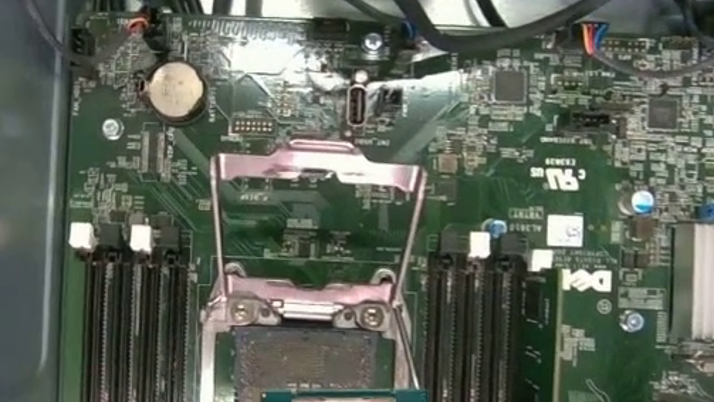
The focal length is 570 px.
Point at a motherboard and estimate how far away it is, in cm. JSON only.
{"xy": [498, 198], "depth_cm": 20.8}
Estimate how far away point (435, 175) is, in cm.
20.8
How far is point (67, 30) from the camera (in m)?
0.202
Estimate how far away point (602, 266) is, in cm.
20.8
